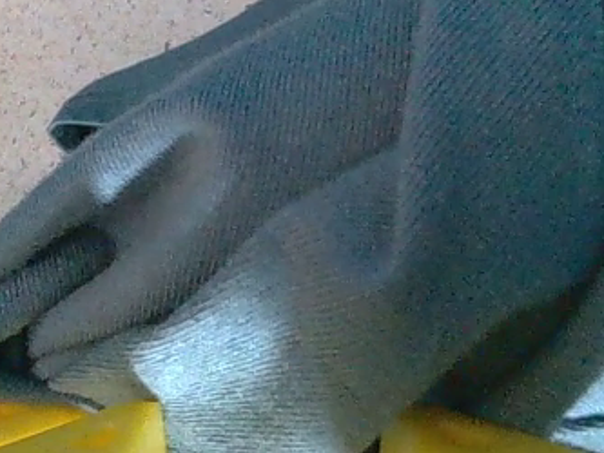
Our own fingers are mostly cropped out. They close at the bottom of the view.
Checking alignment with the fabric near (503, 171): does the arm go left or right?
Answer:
right
